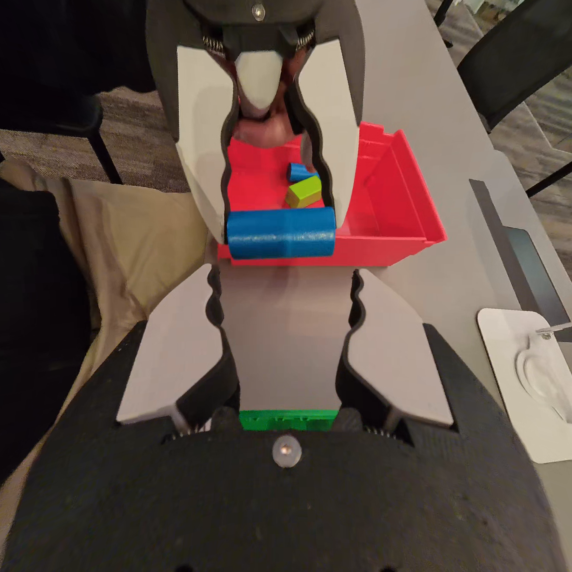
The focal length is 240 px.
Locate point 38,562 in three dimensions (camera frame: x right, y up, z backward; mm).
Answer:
(-40, -45, -39)

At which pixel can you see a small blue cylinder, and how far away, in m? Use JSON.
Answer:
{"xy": [297, 172], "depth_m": 0.399}

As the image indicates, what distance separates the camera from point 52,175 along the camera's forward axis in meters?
1.004

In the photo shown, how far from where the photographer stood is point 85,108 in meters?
0.291

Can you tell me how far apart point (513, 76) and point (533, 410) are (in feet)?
3.939

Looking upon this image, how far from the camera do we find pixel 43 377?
20.0 centimetres

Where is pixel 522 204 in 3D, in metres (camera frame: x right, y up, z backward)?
(0.579, 0.200, -0.588)

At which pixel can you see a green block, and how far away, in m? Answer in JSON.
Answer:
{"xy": [304, 193], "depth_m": 0.381}

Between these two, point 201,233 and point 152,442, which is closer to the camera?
point 152,442

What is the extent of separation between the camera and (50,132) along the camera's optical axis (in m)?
0.280

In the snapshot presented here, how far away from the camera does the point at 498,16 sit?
356.3cm

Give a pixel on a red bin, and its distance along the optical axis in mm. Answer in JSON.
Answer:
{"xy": [402, 201], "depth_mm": 381}

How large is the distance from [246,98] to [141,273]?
0.263 meters

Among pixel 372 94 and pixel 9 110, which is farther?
pixel 372 94

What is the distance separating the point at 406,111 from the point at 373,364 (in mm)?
785

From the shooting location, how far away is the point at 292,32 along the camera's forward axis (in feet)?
0.385

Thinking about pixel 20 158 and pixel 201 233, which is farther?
pixel 20 158

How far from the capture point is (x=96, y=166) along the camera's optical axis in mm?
1073

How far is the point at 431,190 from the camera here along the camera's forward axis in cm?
52.1

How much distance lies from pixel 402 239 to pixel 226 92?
0.850 feet
